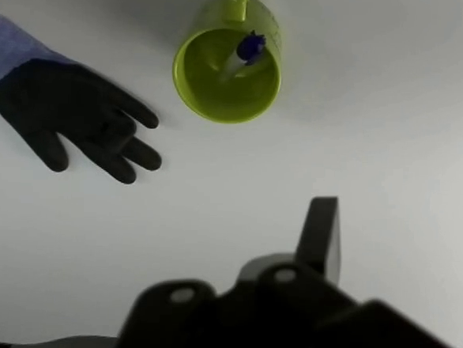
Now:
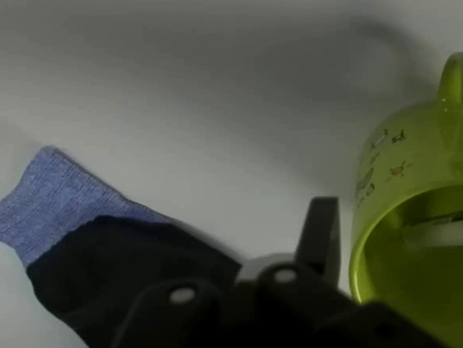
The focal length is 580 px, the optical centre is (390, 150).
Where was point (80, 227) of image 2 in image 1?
[20, 64]
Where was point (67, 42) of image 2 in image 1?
out of view
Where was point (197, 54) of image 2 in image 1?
out of view
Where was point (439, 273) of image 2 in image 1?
[235, 89]
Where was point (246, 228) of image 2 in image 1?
[125, 69]
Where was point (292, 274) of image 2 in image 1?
on the gripper
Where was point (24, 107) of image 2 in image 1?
out of view
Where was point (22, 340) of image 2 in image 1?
out of view
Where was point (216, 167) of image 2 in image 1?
[104, 30]
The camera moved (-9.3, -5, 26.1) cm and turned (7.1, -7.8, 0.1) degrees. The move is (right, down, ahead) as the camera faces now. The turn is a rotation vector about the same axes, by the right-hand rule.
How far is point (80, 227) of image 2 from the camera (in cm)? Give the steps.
Same point in image 1: (20, 64)
Lens distortion: small
With the camera's turn undone = (20, 64) rotated by (-7.1, 7.8, -0.1) degrees = (126, 141)
Shift in y = 141 - 227 = -86 px
Pixels from centre = 141 - 150 = -9 px
Depth = (focal length * move down - pixels from centre * move ahead) / shift = (580 * (-5) - (-9) * 26.1) / (-86) = (-2900 - (-234.9)) / (-86) = -2665.1 / (-86) = 31.0 cm
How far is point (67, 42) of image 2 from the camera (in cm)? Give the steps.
Same point in image 1: out of view, so can't triangulate
Depth by eye ~ 28.2 cm
